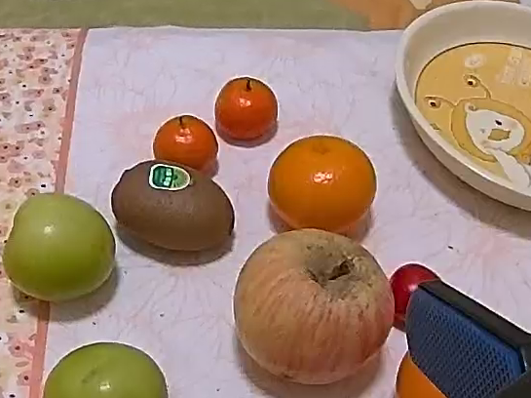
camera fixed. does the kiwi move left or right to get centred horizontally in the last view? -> right
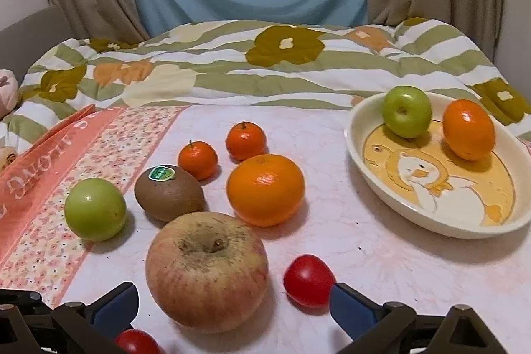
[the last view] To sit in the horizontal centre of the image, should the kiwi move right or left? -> right
